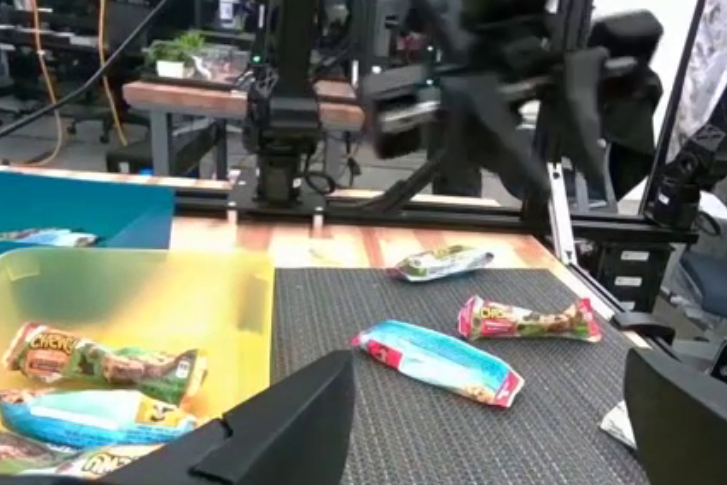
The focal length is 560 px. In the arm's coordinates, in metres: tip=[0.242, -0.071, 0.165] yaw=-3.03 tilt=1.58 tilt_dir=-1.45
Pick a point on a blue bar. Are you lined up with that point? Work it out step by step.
Blue bar: pixel (437, 361)
Spot straight below the gripper: below the picture
Error right in the picture ~ 0.003 m
Error up in the picture ~ 0.282 m
Picture right, in the arm's axes = (cos(yaw), sin(yaw)) = (cos(-3.03), sin(-3.03)) = (-0.994, -0.111)
Picture up, in the arm's axes = (-sin(yaw), cos(yaw)) = (0.111, -0.994)
Move = error right * picture right + error up * picture up = 0.003 * (-0.994, -0.111) + 0.282 * (0.111, -0.994) = (0.028, -0.281) m
Goal = tip + move = (0.242, -0.071) + (0.028, -0.281) = (0.270, -0.352) m
Length of the move = sqrt(0.028**2 + (-0.281)**2) = 0.282 m
Lined up (within 0.02 m)? 0.282 >= 0.02, so no
